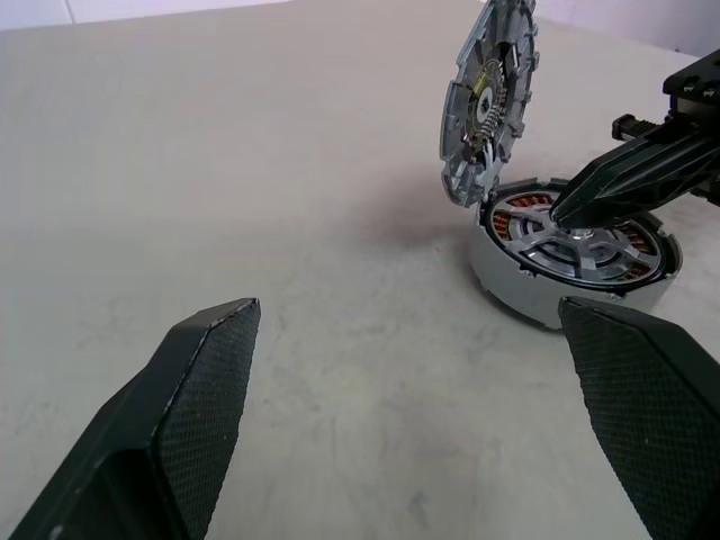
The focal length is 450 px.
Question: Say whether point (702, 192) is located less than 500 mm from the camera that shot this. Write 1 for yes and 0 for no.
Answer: 1

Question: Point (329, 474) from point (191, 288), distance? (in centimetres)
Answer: Approximately 11 cm.

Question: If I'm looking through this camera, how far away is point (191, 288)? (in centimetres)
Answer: Approximately 21 cm.

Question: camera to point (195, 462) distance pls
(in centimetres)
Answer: Approximately 7 cm.

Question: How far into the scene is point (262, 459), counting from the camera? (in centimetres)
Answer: Approximately 15 cm.

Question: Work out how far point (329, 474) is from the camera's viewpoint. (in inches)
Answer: Approximately 6 in.

